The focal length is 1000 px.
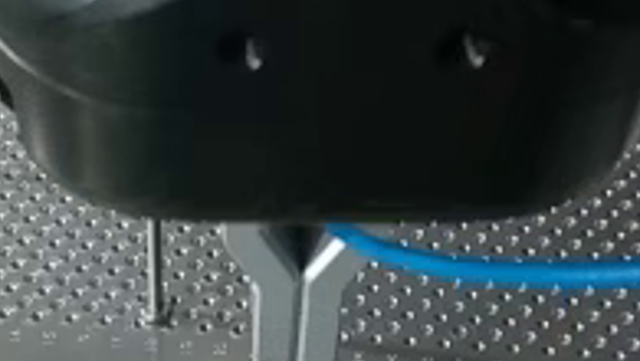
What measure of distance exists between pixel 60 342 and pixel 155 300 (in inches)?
2.37

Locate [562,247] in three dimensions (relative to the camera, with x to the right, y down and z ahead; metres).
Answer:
(0.155, 0.044, 0.659)

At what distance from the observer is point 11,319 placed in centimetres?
56.5

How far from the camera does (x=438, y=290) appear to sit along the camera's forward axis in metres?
0.620

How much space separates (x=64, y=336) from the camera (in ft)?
1.837

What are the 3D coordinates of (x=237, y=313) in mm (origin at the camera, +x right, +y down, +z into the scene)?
(-48, 79, 587)

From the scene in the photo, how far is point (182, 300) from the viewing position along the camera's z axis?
59.1cm

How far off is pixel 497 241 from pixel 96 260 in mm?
256

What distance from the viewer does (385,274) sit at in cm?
62.6

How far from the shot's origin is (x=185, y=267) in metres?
0.611

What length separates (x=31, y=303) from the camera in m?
0.575

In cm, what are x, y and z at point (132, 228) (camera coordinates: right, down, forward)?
(-12.0, 3.0, 63.3)

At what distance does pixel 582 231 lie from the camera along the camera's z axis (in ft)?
2.205

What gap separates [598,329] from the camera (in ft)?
1.998
